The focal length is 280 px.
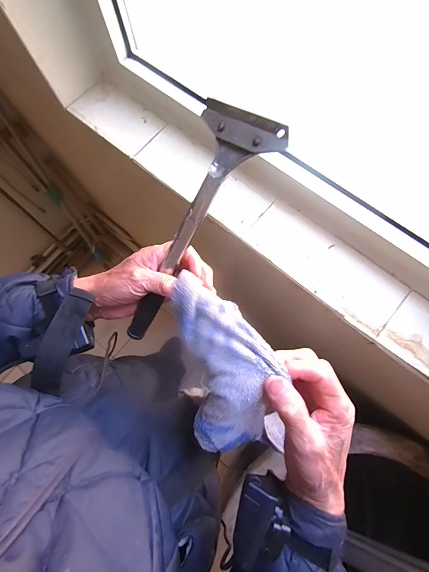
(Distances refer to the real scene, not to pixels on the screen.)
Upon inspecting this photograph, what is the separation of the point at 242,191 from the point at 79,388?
400mm

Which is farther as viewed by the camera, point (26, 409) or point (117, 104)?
point (117, 104)

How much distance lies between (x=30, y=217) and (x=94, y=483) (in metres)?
1.278

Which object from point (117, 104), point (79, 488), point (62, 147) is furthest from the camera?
point (62, 147)

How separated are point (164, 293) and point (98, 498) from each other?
7.24 inches

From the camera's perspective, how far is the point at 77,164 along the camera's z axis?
112.7cm

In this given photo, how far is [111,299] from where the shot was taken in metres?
0.317

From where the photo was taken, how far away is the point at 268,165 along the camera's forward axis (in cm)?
47.0

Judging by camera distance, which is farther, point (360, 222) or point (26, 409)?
point (360, 222)

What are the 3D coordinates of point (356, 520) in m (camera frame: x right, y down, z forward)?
(0.555, 0.912, 1.107)

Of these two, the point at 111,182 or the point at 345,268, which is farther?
the point at 111,182

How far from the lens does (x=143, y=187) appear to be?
3.978ft

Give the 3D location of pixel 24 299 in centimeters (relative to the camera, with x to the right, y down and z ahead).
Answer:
(-21.0, 1.5, 31.4)

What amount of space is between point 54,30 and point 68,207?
91.4 centimetres

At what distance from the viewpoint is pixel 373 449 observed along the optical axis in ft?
1.966

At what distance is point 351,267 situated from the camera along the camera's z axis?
0.441m

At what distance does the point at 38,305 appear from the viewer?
317mm

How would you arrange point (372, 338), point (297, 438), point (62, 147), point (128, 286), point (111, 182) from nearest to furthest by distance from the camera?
point (297, 438) < point (128, 286) < point (372, 338) < point (62, 147) < point (111, 182)

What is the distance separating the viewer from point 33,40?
0.445 m

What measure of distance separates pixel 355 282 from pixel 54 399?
1.391 feet

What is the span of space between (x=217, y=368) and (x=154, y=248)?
6.02 inches

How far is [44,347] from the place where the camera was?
299 millimetres

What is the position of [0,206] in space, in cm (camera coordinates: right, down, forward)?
(-81.1, -30.3, 107.9)
